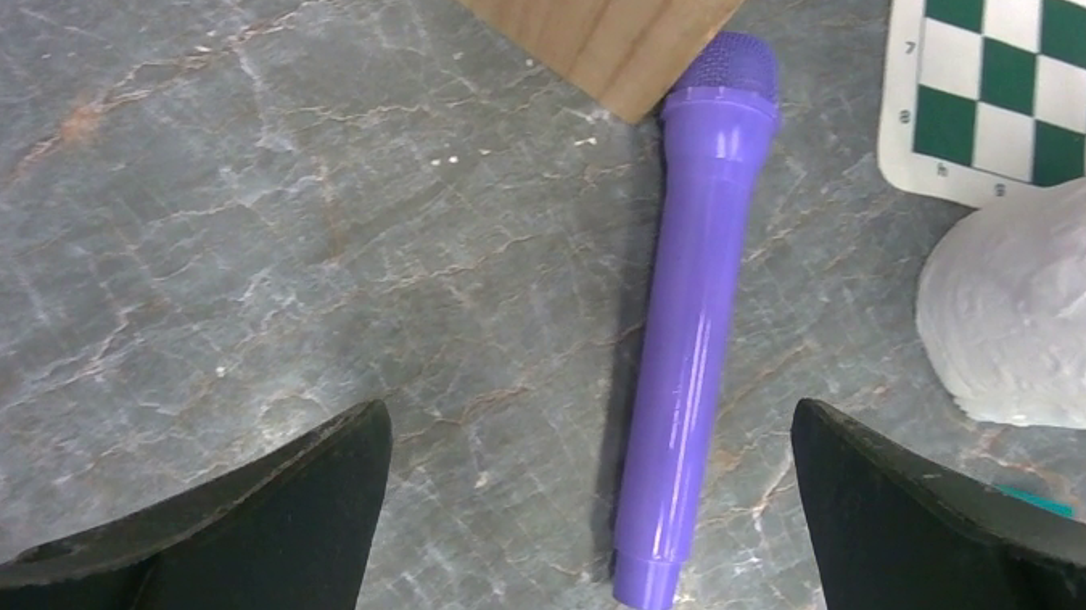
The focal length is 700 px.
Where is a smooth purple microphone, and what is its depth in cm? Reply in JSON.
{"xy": [687, 330], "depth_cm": 27.7}
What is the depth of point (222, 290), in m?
0.26
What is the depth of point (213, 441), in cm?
25.7
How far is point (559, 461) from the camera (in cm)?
29.0
